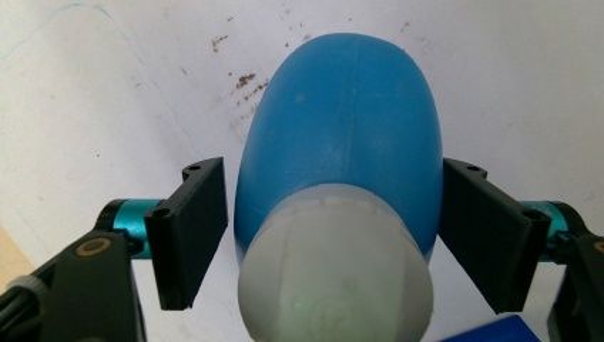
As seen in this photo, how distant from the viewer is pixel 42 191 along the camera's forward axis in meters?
0.27

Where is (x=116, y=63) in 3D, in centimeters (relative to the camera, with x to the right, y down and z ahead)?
(-14.0, -8.1, 23.3)

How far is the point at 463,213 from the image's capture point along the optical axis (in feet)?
0.29

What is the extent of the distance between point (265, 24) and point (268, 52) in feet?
0.06

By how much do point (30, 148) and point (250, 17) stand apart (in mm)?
215

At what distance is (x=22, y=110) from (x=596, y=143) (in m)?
0.44

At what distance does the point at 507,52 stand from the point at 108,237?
0.25 m

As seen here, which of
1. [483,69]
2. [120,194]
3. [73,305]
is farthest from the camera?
[120,194]

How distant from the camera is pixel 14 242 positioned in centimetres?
28.3

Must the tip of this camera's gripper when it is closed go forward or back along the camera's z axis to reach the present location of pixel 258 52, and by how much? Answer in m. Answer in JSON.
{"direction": "forward", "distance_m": 0.108}

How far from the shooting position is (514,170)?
8.86 inches

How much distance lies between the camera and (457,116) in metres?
0.22

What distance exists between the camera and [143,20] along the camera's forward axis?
224 millimetres

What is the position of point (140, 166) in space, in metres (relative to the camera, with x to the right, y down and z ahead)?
(-0.131, -0.003, 0.250)

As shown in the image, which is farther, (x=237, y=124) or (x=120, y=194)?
(x=120, y=194)

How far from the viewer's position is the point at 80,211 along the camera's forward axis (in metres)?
0.27

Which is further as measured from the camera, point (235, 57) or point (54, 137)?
point (54, 137)

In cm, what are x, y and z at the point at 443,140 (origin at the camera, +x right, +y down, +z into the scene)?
(10.5, -2.2, 22.5)

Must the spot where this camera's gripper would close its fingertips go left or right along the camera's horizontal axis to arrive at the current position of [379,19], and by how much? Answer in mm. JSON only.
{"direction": "right", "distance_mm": 43}

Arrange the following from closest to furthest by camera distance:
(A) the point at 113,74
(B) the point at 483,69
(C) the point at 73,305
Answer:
(C) the point at 73,305 → (B) the point at 483,69 → (A) the point at 113,74

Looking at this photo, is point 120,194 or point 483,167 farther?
point 120,194

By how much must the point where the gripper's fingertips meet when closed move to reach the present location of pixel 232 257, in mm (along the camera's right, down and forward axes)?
(-69, 68, 152)

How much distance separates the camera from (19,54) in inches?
9.41

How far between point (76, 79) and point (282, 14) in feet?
0.55

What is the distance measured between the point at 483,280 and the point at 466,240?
1.1 centimetres

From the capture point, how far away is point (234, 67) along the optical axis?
8.83 inches

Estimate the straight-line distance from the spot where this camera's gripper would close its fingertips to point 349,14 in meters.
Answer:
0.15
